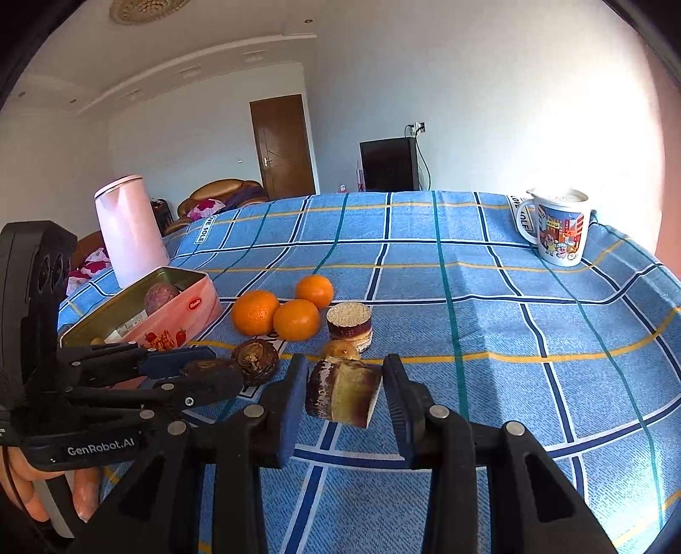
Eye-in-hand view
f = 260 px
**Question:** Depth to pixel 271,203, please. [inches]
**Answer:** 19.3 in

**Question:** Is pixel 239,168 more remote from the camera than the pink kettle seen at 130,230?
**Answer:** Yes

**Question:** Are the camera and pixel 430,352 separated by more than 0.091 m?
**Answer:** Yes

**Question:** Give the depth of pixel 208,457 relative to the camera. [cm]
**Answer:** 6.1 cm

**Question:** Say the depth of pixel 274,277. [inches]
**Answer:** 13.1 in

